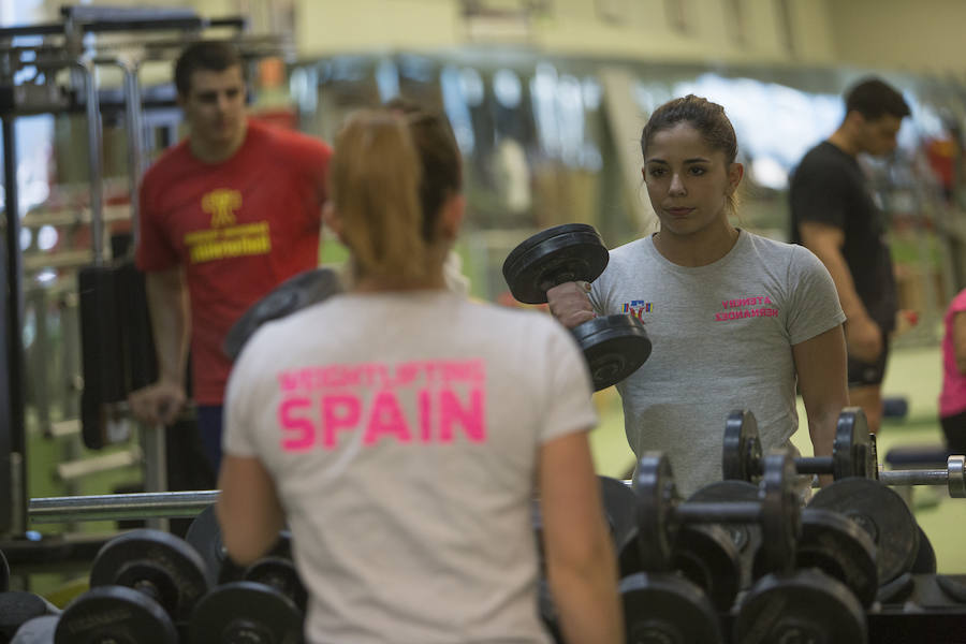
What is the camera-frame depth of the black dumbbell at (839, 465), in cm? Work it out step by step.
Edges: (723, 446), (874, 444)
Physical span across the view ≈ 25.8 cm
Span in the image = √((874 − 723)² + (446 − 444)²) = 151 px
Focal length ≈ 2460 px
Distance from the camera = focal length × physical span ÷ span in the image = 2460 × 25.8 ÷ 151 = 420.3 cm
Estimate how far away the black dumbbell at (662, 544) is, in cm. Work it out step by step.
Edges: (662, 454), (662, 643)
Physical span across the view ≈ 26.7 cm
Span in the image = 643 − 454 = 189 px
Distance from the camera = focal length × physical span ÷ span in the image = 2460 × 26.7 ÷ 189 = 347.5 cm
